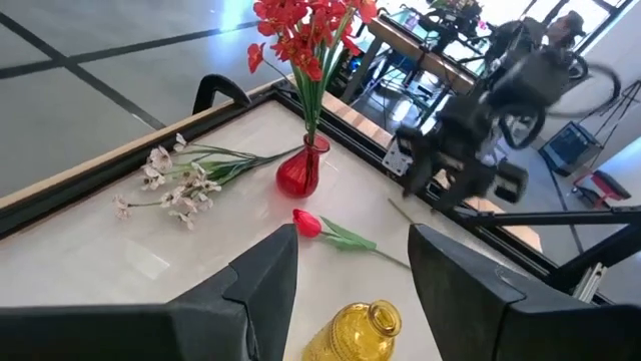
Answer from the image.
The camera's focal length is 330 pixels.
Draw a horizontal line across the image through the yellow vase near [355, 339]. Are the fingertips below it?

No.

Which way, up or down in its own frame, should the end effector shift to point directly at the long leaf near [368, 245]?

To aim directly at the long leaf near [368, 245], the end effector must shift, in its own frame, down.

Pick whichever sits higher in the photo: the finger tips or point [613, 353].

In the photo, the finger tips appear higher than point [613, 353].

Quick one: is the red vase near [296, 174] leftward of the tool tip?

Yes

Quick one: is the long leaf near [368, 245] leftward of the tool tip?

No

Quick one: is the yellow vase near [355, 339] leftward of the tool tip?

No

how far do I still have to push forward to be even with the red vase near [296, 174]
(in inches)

15.2 in more.

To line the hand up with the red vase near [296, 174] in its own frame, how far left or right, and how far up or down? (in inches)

To center the red vase near [296, 174] on the tool axis, the gripper moves 2.1 in to the left and 4.2 in down.

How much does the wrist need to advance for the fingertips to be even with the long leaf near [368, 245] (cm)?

Roughly 36.9 cm ahead of the tips.

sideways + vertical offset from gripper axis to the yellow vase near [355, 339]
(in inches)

It's 0.7 in to the right and 7.1 in down in the gripper's frame.

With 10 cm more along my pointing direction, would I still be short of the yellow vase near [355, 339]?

Yes

